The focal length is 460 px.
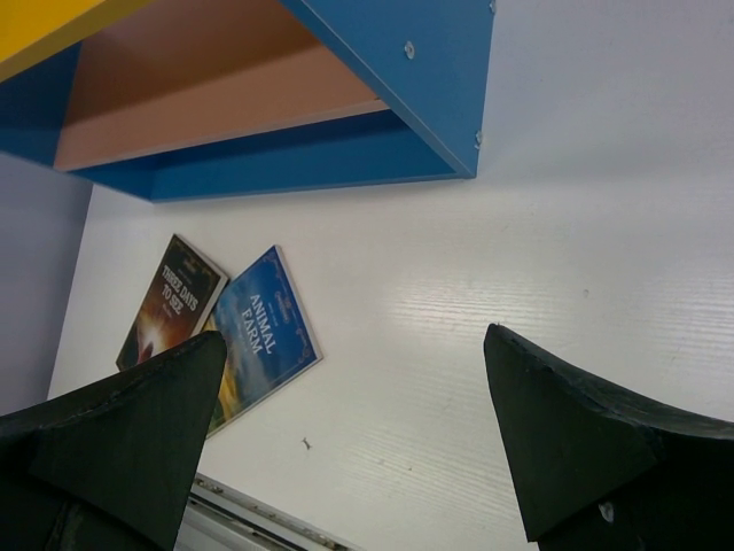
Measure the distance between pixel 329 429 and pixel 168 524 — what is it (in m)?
0.34

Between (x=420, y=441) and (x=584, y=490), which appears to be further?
(x=420, y=441)

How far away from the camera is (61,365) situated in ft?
2.44

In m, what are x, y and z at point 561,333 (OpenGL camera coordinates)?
(0.142, -0.040, -0.334)

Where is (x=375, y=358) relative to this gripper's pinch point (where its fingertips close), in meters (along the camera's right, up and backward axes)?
(0.011, -0.054, -0.268)

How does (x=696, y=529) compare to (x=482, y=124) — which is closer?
(x=696, y=529)

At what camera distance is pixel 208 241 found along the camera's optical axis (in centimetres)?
58.4

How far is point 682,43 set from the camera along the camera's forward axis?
1.058 feet

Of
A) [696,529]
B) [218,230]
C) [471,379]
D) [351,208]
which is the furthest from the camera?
[218,230]

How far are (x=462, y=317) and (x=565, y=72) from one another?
0.710 feet

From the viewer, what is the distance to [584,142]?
0.35m

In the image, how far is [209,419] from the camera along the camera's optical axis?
134 mm

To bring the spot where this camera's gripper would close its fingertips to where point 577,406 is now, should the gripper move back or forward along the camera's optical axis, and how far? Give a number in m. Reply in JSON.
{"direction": "back", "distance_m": 0.066}

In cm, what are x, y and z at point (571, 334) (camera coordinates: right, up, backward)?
(14.8, -4.1, -33.0)

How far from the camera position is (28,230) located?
73.9 centimetres

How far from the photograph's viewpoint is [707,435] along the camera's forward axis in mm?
60

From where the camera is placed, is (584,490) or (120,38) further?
(120,38)

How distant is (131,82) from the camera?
0.48 meters

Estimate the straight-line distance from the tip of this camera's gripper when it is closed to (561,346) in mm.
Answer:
237

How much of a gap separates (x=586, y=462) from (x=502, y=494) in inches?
11.50

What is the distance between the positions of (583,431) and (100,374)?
0.74 meters

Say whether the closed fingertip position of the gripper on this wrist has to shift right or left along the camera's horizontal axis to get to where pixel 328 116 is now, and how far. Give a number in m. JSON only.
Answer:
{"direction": "left", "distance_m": 0.023}

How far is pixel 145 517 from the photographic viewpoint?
95 millimetres

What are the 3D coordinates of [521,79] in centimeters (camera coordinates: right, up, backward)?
(13.1, 17.1, -38.6)

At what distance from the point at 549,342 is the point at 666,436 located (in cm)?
29.3

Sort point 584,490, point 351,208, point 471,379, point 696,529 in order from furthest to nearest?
point 351,208 → point 471,379 → point 584,490 → point 696,529

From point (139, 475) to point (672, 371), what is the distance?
1.038ft
